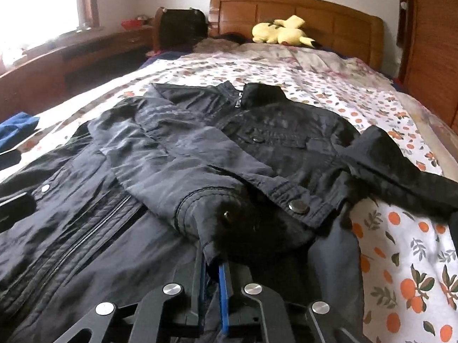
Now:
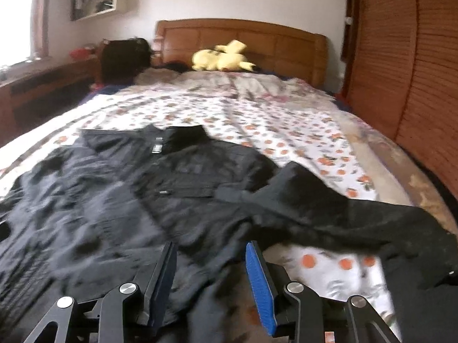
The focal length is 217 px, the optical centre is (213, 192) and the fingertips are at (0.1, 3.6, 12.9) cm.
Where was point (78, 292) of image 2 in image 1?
[182, 216]
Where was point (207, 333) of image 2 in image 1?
[341, 262]
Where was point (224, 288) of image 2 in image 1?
[347, 221]
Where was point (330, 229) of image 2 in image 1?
[415, 189]
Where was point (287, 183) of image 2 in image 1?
[375, 142]
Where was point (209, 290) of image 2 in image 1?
[336, 220]
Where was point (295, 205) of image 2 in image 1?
[383, 163]
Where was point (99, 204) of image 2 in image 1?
[189, 143]
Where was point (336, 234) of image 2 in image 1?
[419, 194]
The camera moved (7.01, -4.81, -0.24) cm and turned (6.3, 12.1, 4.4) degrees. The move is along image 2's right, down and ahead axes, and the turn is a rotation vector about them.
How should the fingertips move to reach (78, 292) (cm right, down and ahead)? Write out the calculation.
Same point in image 1: (182, 216)
Lens distortion: too large to triangulate
Depth ≈ 15.8 cm
Right of the camera ≈ -12.6 cm
Down from the camera ≈ 9.4 cm
From the fingertips = (right, down, depth) − fingertips = (-12.6, 9.4, 15.8) − (0.1, 3.6, 12.9) = (-12.7, 5.8, 2.9) cm
Between the fingers? no
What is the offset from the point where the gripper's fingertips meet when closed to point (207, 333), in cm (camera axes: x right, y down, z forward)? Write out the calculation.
Same point in image 1: (341, 262)
Lens distortion: too large to triangulate
Depth ≈ 14.5 cm
Right of the camera ≈ -0.4 cm
Down from the camera ≈ 11.2 cm
From the fingertips = (right, down, depth) − fingertips = (-0.4, 11.2, 14.5) − (0.1, 3.6, 12.9) = (-0.5, 7.6, 1.6) cm
Between the fingers? no
